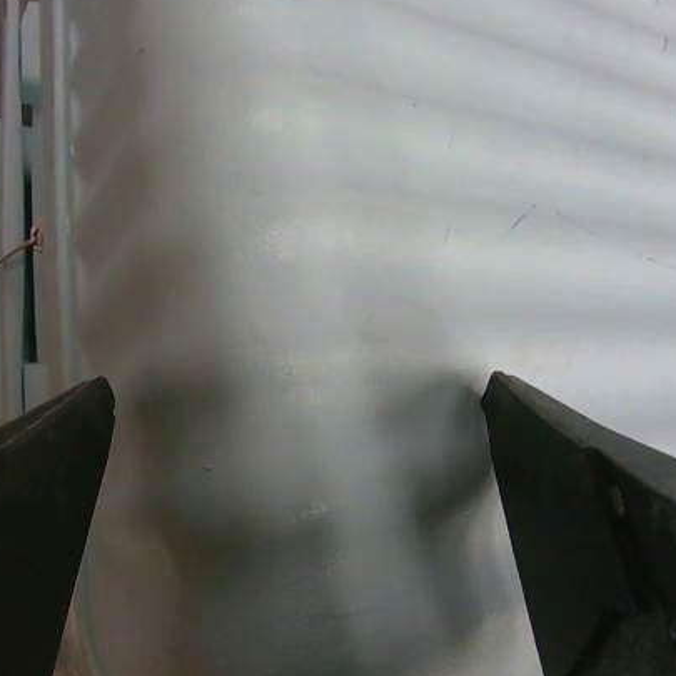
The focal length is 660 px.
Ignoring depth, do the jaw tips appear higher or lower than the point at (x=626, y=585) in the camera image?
higher
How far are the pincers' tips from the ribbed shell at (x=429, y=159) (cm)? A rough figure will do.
8 centimeters
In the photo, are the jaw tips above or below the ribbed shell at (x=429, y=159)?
below
